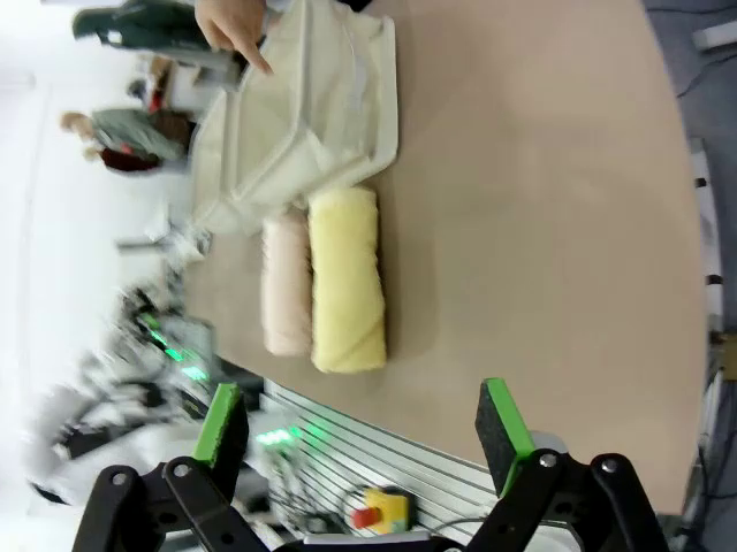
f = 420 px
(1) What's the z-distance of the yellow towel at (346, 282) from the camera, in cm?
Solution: 45.3 centimetres
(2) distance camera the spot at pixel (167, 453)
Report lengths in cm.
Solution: 82.0 centimetres
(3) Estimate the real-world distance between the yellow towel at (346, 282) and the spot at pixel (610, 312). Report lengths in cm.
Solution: 27.6 centimetres
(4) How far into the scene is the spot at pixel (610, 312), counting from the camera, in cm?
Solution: 26.2 centimetres
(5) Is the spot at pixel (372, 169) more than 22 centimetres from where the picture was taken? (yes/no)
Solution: yes
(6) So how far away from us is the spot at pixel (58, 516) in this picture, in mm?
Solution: 2669 millimetres
